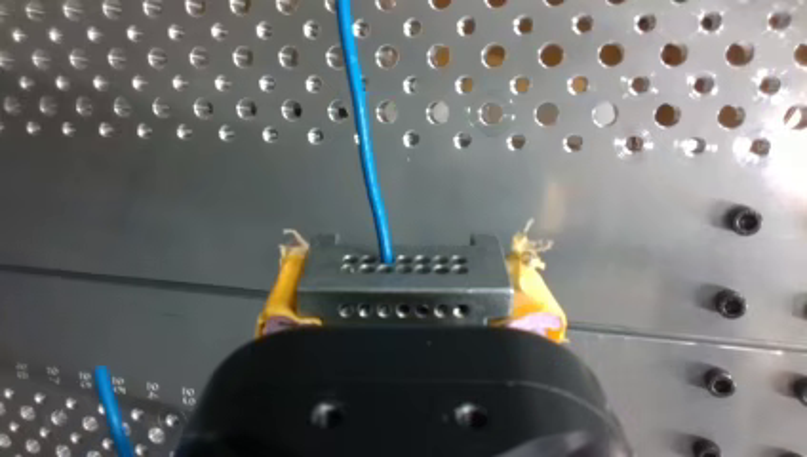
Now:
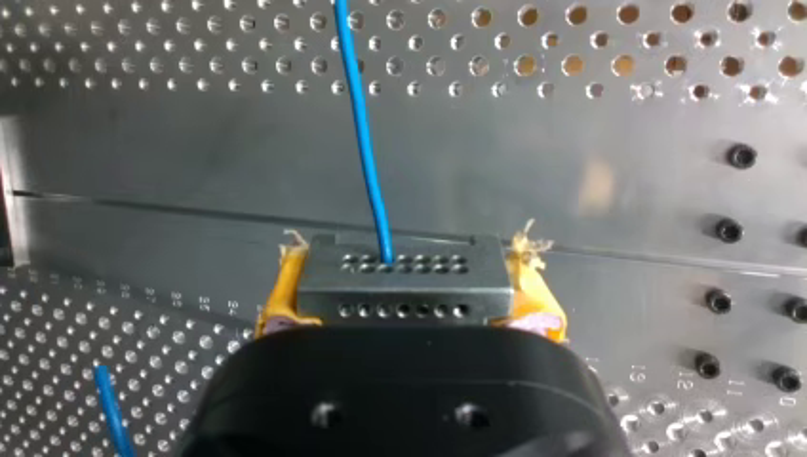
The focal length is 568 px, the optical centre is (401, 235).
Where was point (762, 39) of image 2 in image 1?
[764, 86]
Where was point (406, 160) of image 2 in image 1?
[360, 219]
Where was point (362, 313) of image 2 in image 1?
moved
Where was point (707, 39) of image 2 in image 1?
[702, 85]
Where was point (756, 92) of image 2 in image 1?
[759, 147]
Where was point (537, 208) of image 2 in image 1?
hidden
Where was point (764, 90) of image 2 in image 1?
[767, 145]
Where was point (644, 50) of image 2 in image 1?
[630, 97]
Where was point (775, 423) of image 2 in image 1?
out of view
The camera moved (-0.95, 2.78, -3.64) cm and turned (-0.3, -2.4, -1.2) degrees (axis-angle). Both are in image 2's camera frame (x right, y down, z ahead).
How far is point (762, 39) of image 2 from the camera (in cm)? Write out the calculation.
Same point in image 1: (764, 86)
Lens distortion: small
Without the rotation = (764, 86) rotated by (0.3, 2.4, 1.2) degrees = (802, 87)
Disparity in y = 87 - 39 = 48 px
Pixels from centre = 87 - 235 = -148 px
Depth = (focal length * move down - pixels from centre * move ahead) / disparity = (568 * 2.78 - (-148) * (-3.64)) / 48 = (1579.04 - 538.72) / 48 = 1040.32 / 48 = 21.7 cm
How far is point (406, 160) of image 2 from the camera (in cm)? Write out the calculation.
Same point in image 1: (360, 219)
Lens distortion: small
Without the rotation = (360, 219) rotated by (0.3, 2.4, 1.2) degrees = (384, 215)
Disparity in y = 215 - 160 = 55 px
Pixels from centre = 215 - 235 = -20 px
Depth = (focal length * move down - pixels from centre * move ahead) / disparity = (568 * 2.78 - (-20) * (-3.64)) / 55 = (1579.04 - 72.8) / 55 = 1506.24 / 55 = 27.4 cm
